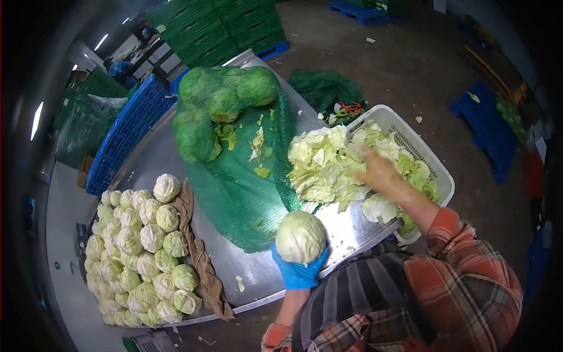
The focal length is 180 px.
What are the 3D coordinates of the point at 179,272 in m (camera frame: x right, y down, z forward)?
(-0.373, 0.330, 0.493)

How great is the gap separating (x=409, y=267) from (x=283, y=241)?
0.251m

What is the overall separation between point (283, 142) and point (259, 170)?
135 mm

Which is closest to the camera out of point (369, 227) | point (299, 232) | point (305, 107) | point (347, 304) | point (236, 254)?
point (347, 304)

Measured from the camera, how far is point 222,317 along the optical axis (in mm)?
451

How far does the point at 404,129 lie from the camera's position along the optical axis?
0.744 meters

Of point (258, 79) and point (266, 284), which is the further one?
point (258, 79)

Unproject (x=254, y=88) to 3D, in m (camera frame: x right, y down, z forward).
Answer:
(-0.106, -0.314, 0.562)

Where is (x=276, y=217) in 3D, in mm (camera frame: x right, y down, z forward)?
(-29, 116, 544)

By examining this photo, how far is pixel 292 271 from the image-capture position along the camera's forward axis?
36.1 centimetres

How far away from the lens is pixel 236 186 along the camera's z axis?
1.902 feet

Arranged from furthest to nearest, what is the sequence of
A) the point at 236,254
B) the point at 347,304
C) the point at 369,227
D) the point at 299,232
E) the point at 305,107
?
the point at 305,107
the point at 236,254
the point at 369,227
the point at 299,232
the point at 347,304

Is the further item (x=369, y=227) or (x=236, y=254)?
(x=236, y=254)

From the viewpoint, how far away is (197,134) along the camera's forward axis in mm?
585

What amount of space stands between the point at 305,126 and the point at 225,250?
529 millimetres

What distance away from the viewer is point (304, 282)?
0.347m

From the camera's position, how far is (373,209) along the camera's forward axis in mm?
473

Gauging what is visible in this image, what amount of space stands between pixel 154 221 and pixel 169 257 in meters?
0.186

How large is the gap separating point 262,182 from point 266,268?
0.280 m

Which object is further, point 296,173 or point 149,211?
point 149,211

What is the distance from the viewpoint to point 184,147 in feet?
1.909

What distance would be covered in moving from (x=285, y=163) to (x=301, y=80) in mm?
848

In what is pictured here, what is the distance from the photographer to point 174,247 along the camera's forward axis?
535 millimetres
